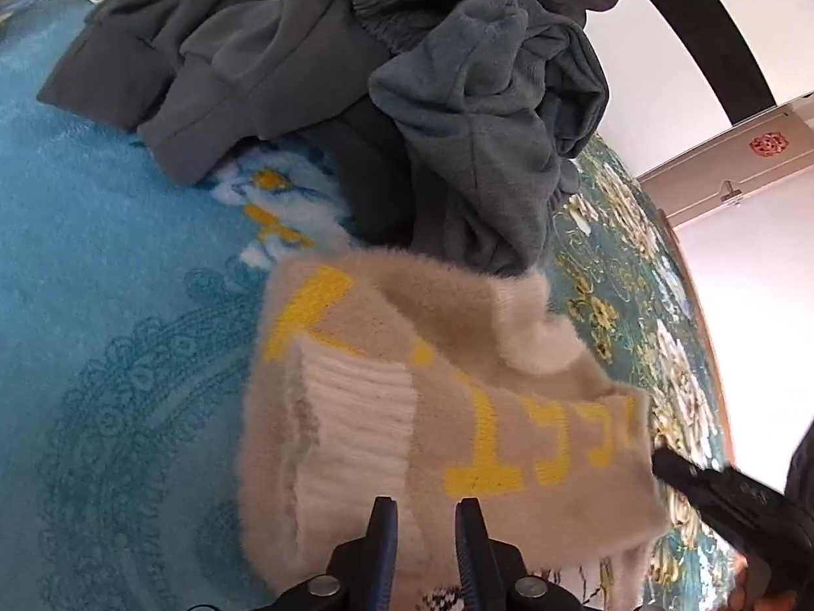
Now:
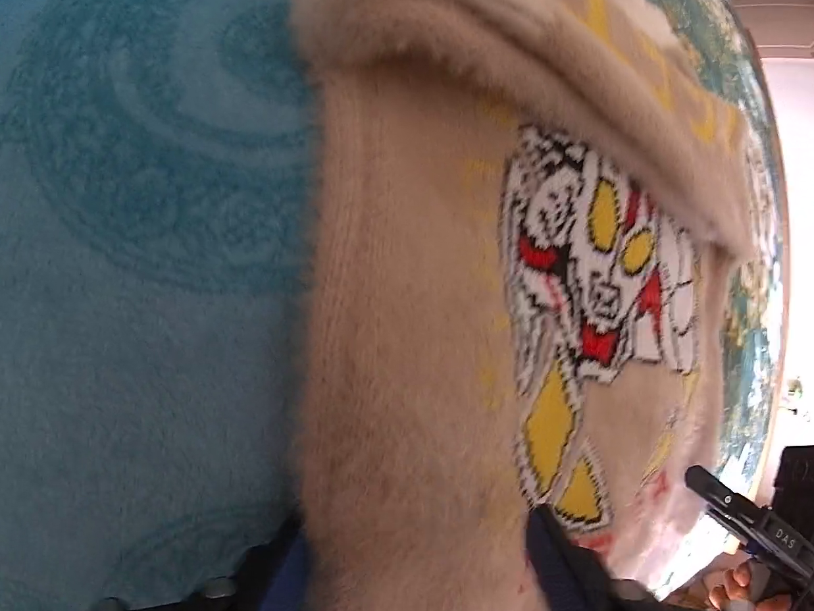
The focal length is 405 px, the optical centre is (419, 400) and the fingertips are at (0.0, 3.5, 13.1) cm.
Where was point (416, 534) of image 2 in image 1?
out of view
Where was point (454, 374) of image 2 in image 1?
out of view
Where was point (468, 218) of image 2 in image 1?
out of view
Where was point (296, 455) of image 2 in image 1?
out of view
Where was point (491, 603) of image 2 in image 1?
out of view
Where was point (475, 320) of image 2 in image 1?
out of view
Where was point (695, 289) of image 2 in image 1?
[607, 590]
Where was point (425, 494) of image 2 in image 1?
out of view
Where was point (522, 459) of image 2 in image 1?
out of view
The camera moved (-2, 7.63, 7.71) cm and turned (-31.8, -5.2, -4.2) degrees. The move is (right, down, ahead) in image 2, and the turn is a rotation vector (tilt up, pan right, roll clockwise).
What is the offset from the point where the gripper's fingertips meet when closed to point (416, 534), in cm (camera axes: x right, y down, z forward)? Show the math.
In image 1: out of view, so can't triangulate
Depth ≈ 13.1 cm
Right of the camera ≈ -0.1 cm
Down from the camera ≈ 4.5 cm
Offset = (right, down, depth) - fingertips = (-0.1, 4.5, 13.1) - (0.0, 3.5, 13.1) = (-0.1, 1.0, 0.0) cm
Between the fingers? yes
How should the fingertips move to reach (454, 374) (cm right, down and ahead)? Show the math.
In image 1: out of view, so can't triangulate
Depth ≈ 12.6 cm
Right of the camera = (x - centre x) · depth / focal length = (454 - 419) · 12.6 / 405 = 1.1 cm
Down from the camera = (y - centre y) · depth / focal length = (374 - 400) · 12.6 / 405 = -0.8 cm
Offset = (right, down, depth) - fingertips = (1.1, -0.8, 12.6) - (0.0, 3.5, 13.1) = (1.1, -4.3, -0.5) cm
Between the fingers? no
